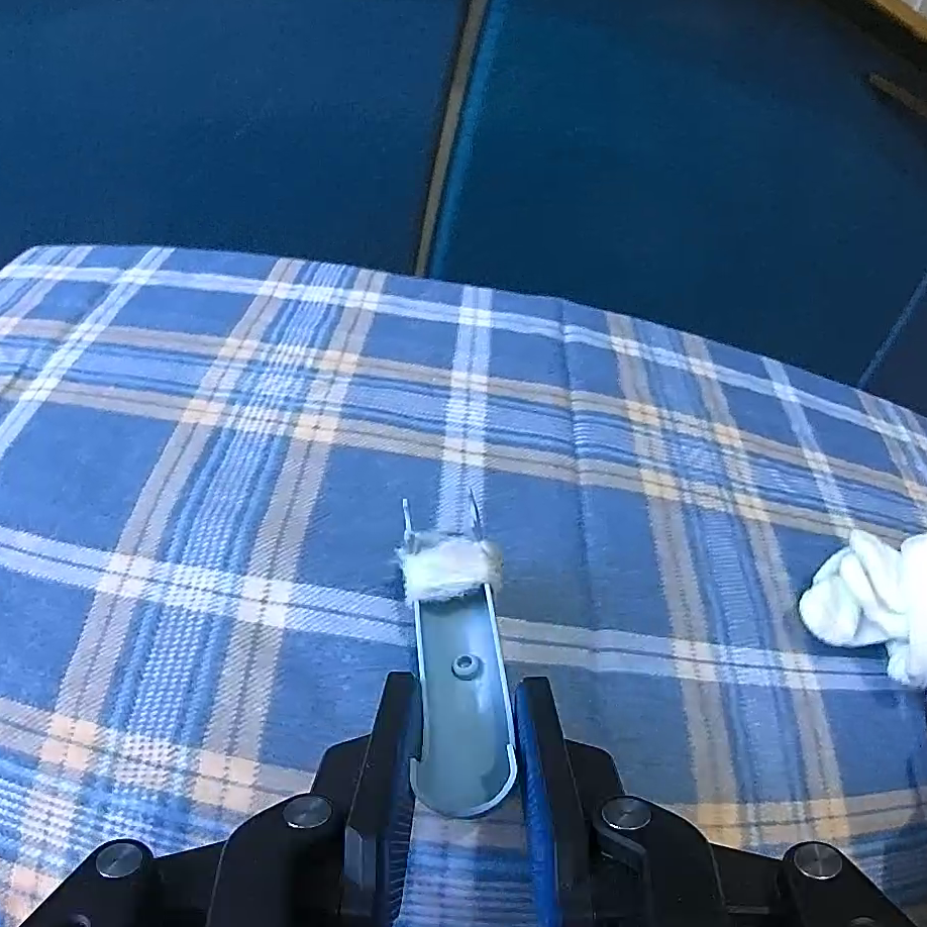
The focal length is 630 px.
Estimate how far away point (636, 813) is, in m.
0.08
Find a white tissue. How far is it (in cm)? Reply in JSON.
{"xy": [445, 567], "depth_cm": 13.3}
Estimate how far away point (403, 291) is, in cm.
25.3
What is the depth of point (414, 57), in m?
0.31
